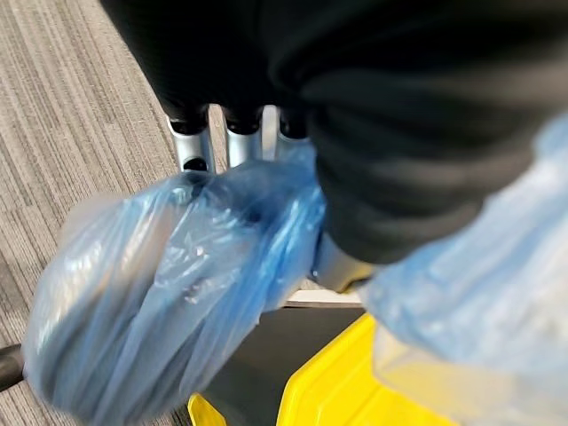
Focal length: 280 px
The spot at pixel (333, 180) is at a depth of 7 cm.
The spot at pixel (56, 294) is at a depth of 8 cm.
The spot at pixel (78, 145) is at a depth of 51 cm.
